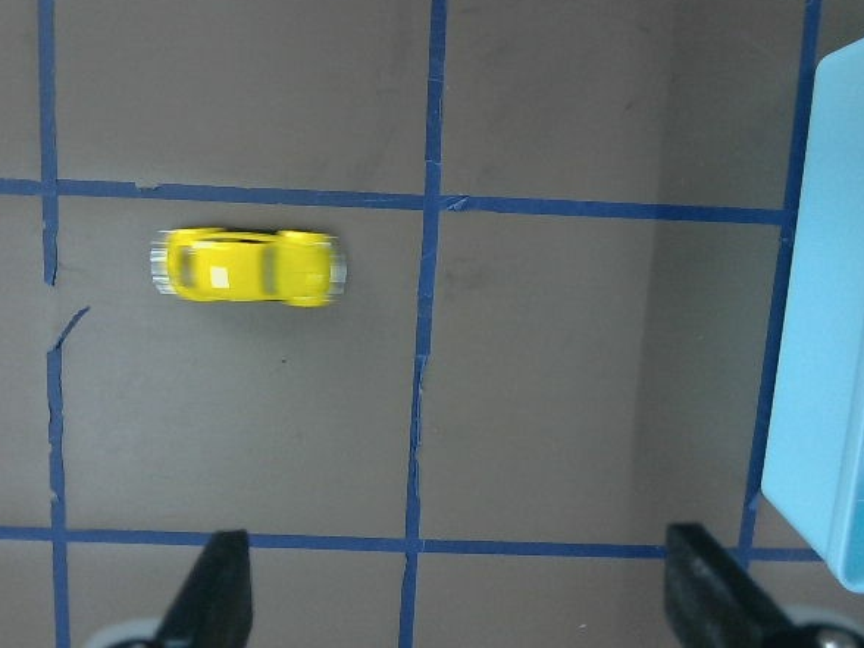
the yellow beetle car sideways correction: 13.6 centimeters to the left.
